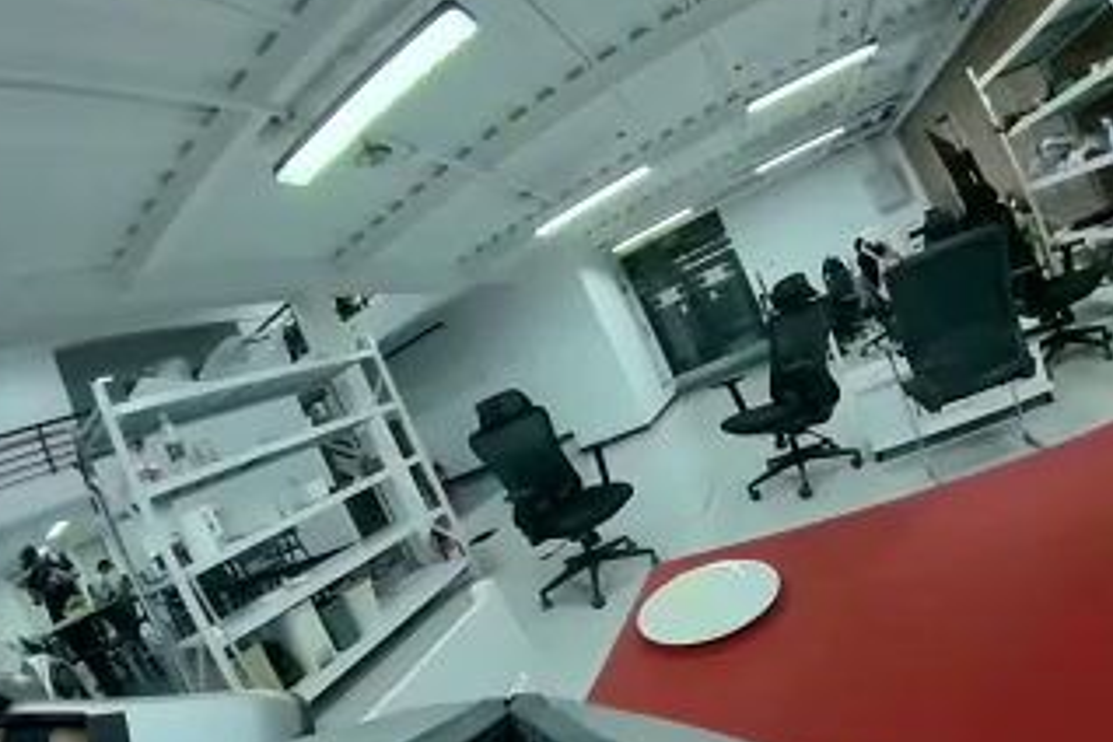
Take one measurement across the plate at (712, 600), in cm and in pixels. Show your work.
True size ≈ 15.2 cm
Edge pixels: (637, 628), (780, 581)
Size in pixels = sqrt((780 - 637)^2 + (628 - 581)^2) = 151 px
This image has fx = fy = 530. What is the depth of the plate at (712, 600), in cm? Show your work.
Depth = focal length * true size / size in pixels = 530 * 15.2 / 151 = 53.4 cm
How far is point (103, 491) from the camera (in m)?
2.326
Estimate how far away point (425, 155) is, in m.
2.977
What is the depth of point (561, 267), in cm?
488.8
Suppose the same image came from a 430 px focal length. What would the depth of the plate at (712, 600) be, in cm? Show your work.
Depth = focal length * true size / size in pixels = 430 * 15.2 / 151 = 43.3 cm
